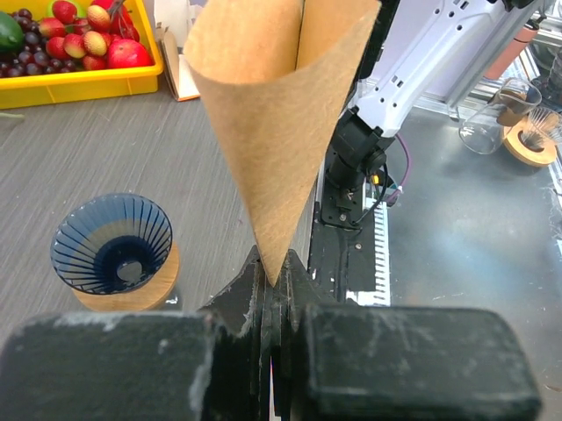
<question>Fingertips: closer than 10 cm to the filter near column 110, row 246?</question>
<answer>No</answer>
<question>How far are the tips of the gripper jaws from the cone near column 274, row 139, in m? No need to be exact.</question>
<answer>Roughly 0.09 m</answer>
